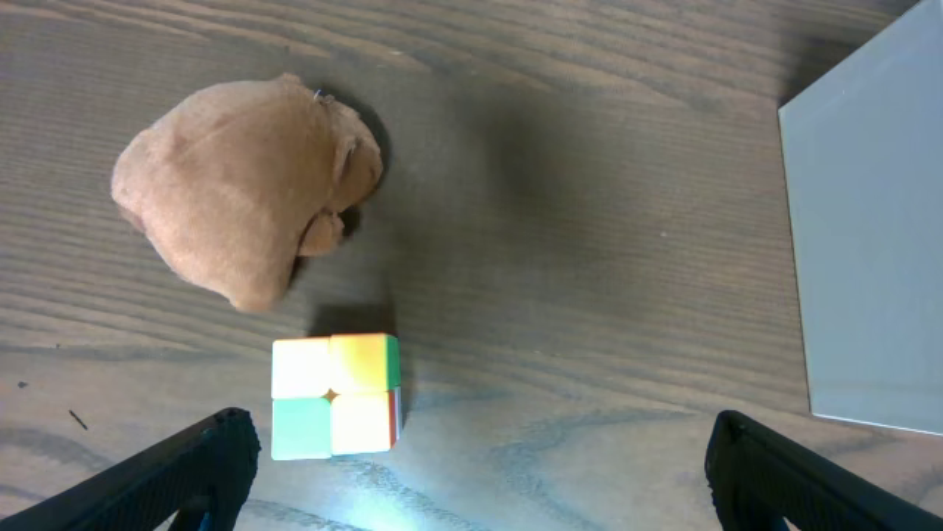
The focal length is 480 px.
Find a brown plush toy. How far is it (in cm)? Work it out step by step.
Position in the image: (240, 176)
Edges: (164, 258), (332, 99)
Size in pixels = √((332 - 164)² + (258 - 99)²) = 231 px
Real size ≈ 9.8 cm
Depth = focal length × real size / size in pixels = 480 × 9.8 / 231 = 20.4 cm
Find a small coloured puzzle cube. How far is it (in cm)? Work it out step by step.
Position in the image: (335, 373)
Edges: (335, 335), (335, 455)
Size in pixels = 455 - 335 = 120 px
Real size ≈ 4.9 cm
Depth = focal length × real size / size in pixels = 480 × 4.9 / 120 = 19.6 cm
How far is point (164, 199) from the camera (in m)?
0.185
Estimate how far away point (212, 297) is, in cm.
25.6
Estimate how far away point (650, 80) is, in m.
0.295
